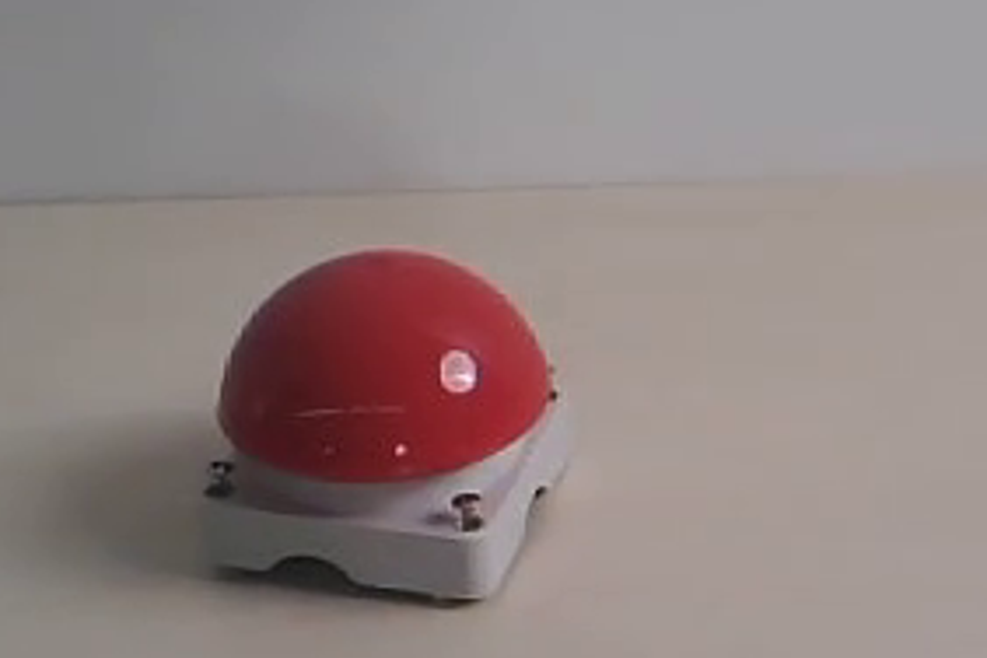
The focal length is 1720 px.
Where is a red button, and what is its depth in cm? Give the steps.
Location: (383, 365)
Opposite edges: (229, 365), (547, 365)
Span in pixels = 547 - 229 = 318 px
True span ≈ 8.5 cm
Distance from the camera = focal length · true span / span in pixels = 1720 · 8.5 / 318 = 46.0 cm
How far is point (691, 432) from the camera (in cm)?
52.5
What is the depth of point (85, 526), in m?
0.499
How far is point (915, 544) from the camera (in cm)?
47.0
